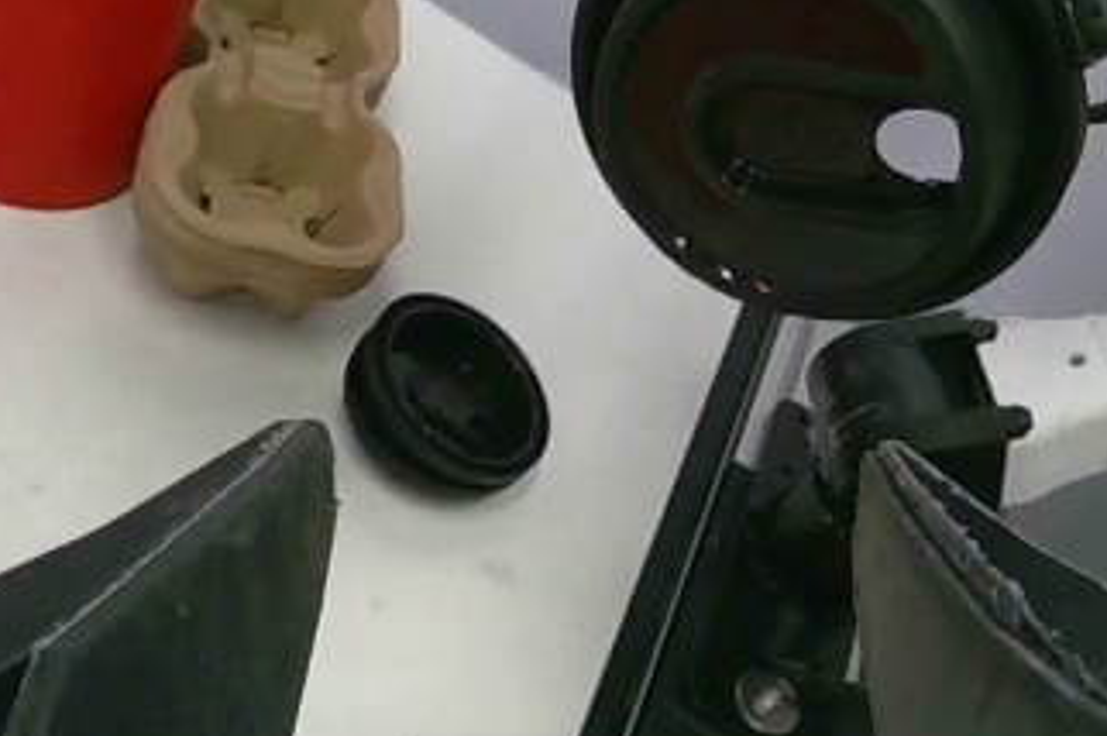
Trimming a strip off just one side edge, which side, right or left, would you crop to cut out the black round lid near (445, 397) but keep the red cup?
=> right
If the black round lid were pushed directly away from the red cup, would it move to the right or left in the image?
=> right
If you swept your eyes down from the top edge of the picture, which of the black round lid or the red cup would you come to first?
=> the red cup
